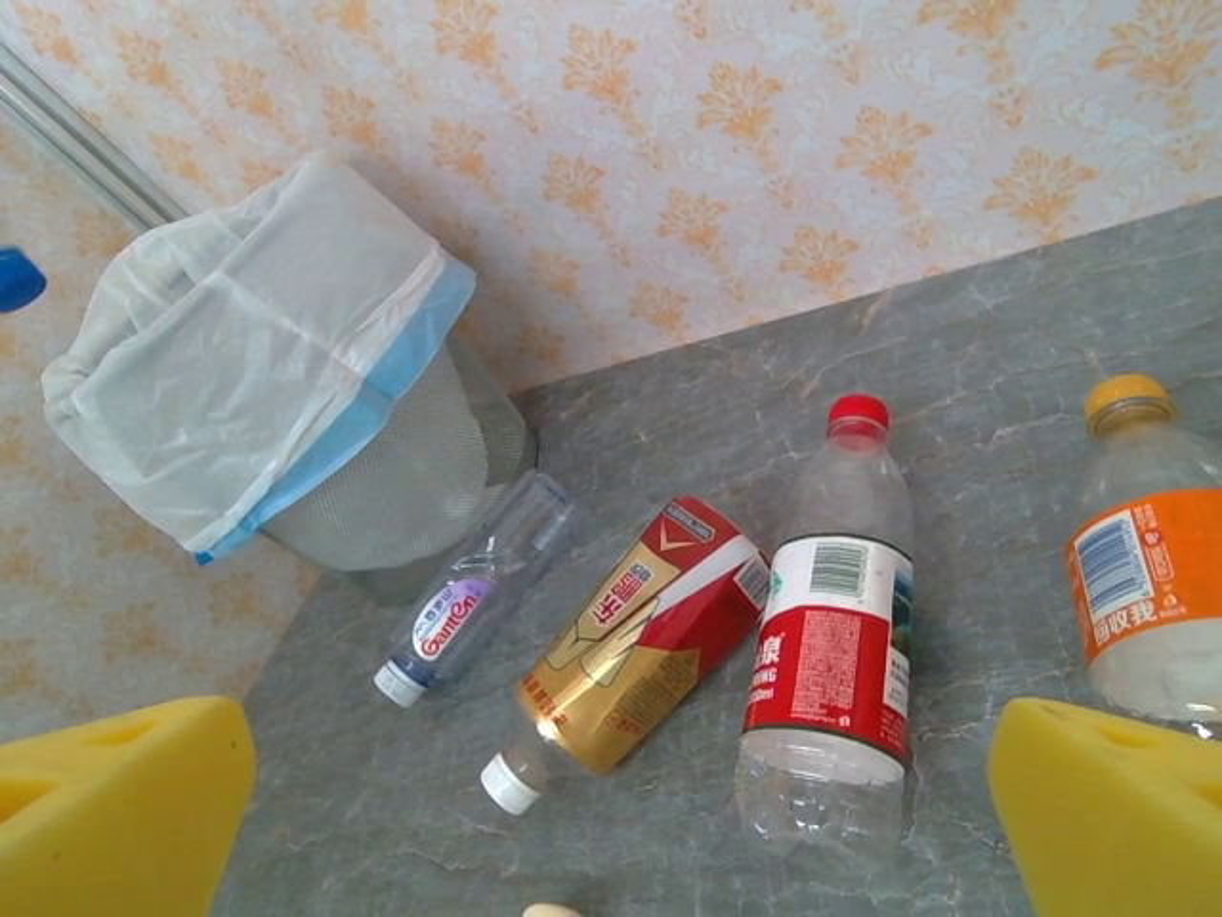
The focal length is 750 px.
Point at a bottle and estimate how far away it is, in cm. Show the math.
Pixel: (825, 725)
Edges: (763, 625), (907, 639)
Apparent size = sqrt((907 - 763)^2 + (639 - 625)^2) = 145 px
True size: about 5.9 cm
Depth = focal length * true size / apparent size = 750 * 5.9 / 145 = 30.5 cm
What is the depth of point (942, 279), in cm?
49.7
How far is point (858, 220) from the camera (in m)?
0.501
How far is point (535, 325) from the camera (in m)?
0.695
